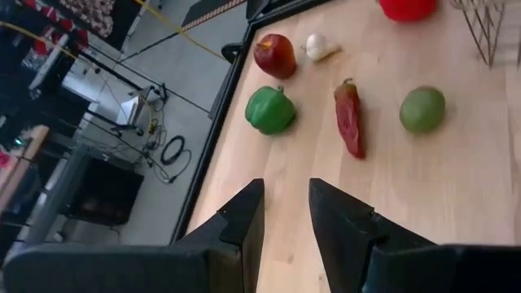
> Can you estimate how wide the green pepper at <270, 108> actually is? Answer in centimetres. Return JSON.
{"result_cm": 8.6}
